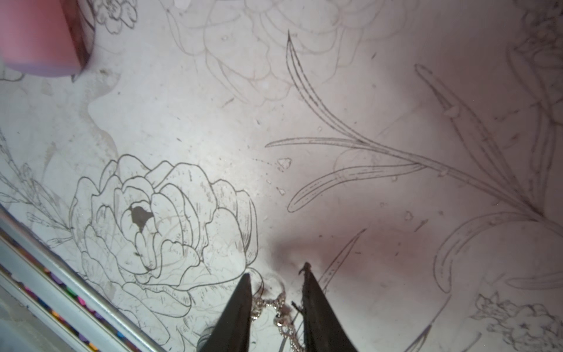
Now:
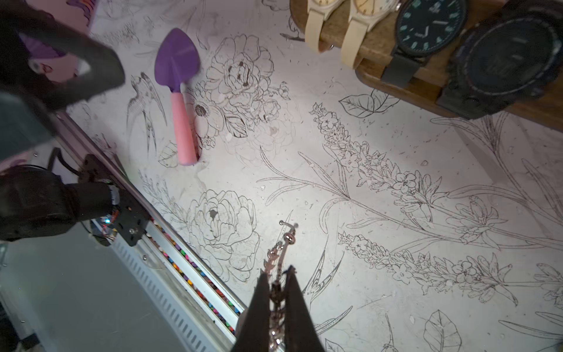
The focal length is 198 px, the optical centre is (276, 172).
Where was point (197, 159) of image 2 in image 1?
[83, 63]
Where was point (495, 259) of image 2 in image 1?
out of view
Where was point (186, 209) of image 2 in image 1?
[68, 199]
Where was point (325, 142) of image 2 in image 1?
[521, 40]
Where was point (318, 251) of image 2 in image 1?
[412, 326]
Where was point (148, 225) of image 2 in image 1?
out of view
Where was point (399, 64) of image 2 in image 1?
out of view
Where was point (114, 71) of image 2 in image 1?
moved
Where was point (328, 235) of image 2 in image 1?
[449, 297]
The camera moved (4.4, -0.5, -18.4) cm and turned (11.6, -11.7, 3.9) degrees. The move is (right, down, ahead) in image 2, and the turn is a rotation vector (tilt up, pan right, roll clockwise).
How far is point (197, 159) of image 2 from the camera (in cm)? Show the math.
Same point in image 1: (83, 63)
Lens distortion: small, but non-square pixels can throw off triangulation
Depth ≈ 31.9 cm
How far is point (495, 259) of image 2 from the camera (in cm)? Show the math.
Same point in image 1: out of view, so can't triangulate
Depth ≈ 19.6 cm
